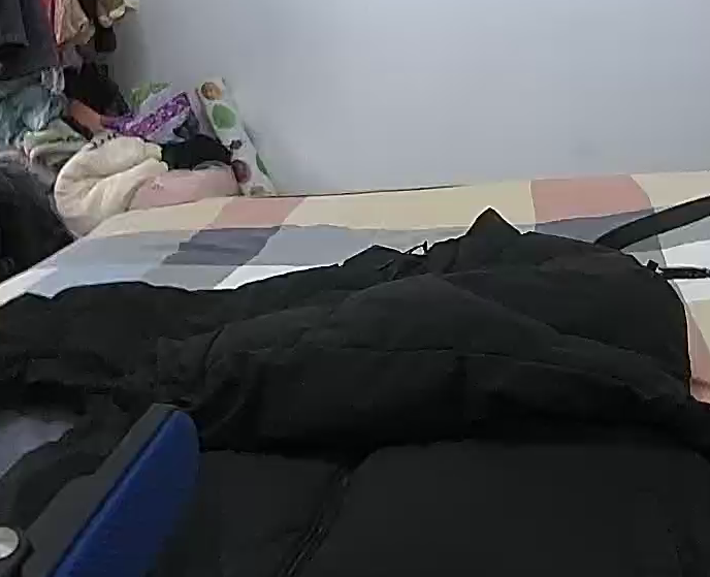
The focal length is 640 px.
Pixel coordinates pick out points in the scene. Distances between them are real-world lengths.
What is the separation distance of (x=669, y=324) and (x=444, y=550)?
260 millimetres

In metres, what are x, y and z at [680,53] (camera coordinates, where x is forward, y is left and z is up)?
(1.678, -0.991, 0.722)

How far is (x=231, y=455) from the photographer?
44.7cm

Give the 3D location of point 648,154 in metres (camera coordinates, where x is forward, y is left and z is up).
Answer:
(1.848, -0.933, 0.424)

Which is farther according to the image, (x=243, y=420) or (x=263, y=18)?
(x=263, y=18)

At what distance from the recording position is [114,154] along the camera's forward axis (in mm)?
2115

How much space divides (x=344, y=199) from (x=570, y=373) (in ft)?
2.84

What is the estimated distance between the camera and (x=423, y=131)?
209.4cm

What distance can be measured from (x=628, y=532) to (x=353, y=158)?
2.01m

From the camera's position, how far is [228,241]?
112.4 cm

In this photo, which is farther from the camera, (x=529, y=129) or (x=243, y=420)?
(x=529, y=129)

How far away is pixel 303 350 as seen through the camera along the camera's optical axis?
0.45 m

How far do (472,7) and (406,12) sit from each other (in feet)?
0.73

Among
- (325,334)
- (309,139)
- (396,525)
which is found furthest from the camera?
(309,139)

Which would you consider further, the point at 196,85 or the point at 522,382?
the point at 196,85

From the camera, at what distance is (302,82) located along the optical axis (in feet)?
7.14

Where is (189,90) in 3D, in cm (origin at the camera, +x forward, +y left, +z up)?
(230.0, 65.3, 73.6)

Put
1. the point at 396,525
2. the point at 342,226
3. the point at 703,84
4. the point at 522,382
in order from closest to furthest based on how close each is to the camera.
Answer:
the point at 396,525 → the point at 522,382 → the point at 342,226 → the point at 703,84

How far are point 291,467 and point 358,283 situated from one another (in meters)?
0.32

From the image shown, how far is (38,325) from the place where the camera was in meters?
0.66

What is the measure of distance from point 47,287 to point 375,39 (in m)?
1.41

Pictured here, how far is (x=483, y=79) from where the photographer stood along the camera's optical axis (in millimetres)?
1952

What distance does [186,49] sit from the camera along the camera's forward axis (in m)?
2.28
